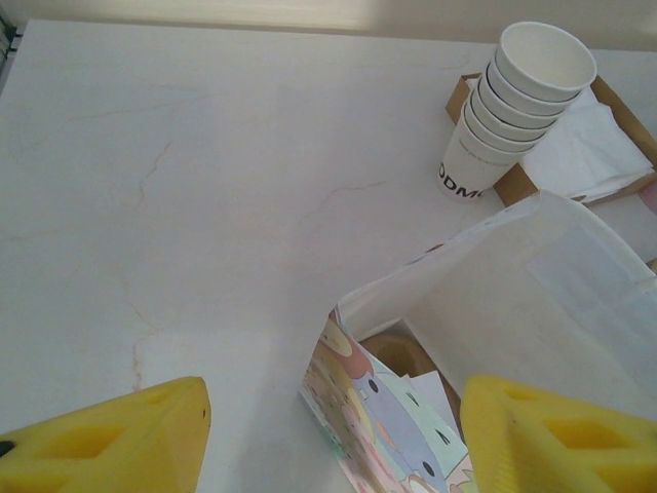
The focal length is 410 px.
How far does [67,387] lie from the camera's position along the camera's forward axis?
1.170 feet

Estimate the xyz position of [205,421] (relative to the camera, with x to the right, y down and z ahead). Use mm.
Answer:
(-29, 41, 93)

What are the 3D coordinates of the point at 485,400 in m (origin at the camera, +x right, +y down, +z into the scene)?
(0.031, 0.031, 0.080)

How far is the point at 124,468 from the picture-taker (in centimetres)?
6.0

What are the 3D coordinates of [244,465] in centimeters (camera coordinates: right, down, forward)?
(-7.3, 19.0, 34.6)

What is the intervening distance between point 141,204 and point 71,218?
72 mm

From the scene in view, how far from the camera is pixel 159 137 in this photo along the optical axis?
49.3 cm

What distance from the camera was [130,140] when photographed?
1.594 feet

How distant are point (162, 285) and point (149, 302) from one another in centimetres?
2.1

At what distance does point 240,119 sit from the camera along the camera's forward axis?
0.521m

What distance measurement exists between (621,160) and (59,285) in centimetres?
67.4

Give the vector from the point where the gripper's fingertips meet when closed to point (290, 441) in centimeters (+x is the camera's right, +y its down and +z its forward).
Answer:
(-3.6, 13.9, 26.5)

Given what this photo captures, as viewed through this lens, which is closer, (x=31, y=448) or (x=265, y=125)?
(x=31, y=448)

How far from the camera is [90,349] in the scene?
1.225 feet

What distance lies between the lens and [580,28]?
26.74 inches

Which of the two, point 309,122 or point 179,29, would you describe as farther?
point 179,29

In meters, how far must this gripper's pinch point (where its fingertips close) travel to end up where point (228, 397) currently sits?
0.309

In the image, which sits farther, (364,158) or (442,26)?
(442,26)

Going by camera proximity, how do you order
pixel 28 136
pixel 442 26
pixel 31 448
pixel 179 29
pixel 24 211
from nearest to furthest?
1. pixel 31 448
2. pixel 24 211
3. pixel 28 136
4. pixel 179 29
5. pixel 442 26

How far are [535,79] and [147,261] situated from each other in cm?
40.1

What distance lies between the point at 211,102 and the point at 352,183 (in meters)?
0.217

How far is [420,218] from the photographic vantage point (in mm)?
485

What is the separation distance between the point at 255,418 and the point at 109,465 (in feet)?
1.091

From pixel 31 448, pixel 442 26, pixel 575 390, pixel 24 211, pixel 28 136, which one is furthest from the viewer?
pixel 442 26

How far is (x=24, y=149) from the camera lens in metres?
0.462

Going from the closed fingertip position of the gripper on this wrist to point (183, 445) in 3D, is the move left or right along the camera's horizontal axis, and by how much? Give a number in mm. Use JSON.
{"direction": "left", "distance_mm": 31}

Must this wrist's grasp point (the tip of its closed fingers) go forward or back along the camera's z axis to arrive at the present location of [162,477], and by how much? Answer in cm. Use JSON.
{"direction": "back", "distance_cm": 2.2}
